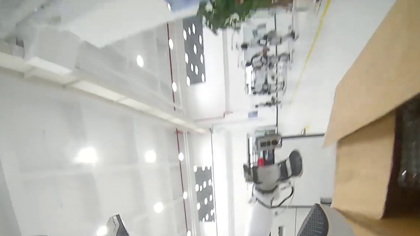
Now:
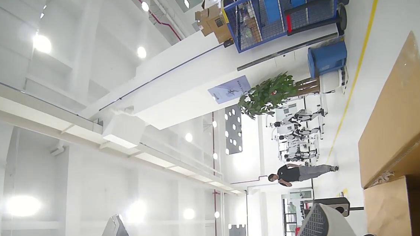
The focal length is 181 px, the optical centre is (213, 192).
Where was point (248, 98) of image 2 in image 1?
[209, 6]
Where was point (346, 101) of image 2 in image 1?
[318, 24]
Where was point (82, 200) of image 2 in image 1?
[18, 145]
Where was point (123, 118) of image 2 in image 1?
[48, 34]
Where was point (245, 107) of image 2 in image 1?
[206, 18]
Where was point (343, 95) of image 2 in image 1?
[316, 16]
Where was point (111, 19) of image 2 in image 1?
out of view
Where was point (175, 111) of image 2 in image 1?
[116, 22]
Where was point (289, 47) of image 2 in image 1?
out of view
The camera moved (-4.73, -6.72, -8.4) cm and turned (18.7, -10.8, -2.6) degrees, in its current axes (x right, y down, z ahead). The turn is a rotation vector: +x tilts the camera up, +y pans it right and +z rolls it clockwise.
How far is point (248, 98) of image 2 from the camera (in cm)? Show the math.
Match in image 1: (209, 6)
Lens distortion: too large to triangulate
Estimated depth ~ 333.7 cm
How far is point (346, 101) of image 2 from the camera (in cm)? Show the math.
Match in image 1: (318, 24)
Lens distortion: too large to triangulate
Estimated depth ~ 289.1 cm
